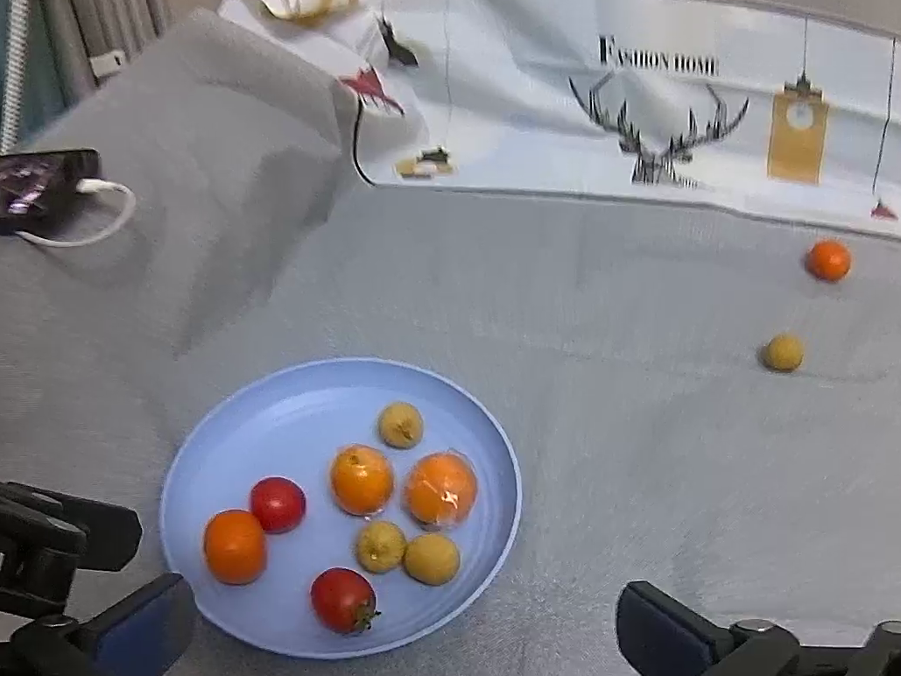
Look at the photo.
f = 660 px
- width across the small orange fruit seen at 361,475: 34mm
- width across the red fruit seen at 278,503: 31mm
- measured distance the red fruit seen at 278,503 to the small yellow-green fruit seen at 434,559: 90mm
